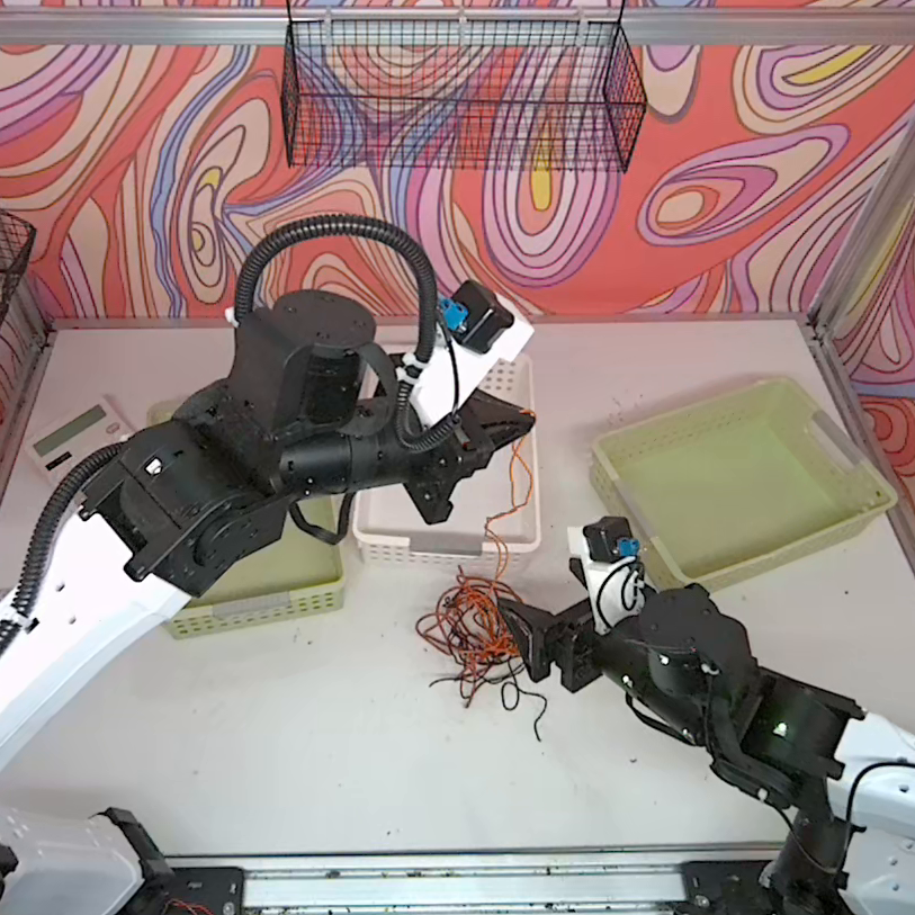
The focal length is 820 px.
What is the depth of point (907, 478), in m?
1.104
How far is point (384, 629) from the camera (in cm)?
92.5
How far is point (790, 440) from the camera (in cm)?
107.9
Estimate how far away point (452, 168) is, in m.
1.108
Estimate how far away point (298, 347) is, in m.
0.412
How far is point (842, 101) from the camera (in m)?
1.029
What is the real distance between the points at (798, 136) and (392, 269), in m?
0.568
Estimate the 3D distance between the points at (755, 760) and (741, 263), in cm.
83.5
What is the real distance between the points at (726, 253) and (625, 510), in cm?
48.2
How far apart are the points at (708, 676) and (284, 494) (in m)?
0.345
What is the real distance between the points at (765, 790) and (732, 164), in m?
0.799
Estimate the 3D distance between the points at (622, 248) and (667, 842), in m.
0.763
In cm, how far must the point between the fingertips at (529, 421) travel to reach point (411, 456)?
11.7
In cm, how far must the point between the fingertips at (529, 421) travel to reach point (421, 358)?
13.5
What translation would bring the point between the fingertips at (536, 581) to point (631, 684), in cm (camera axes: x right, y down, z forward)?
5.6, 5.6, -12.4
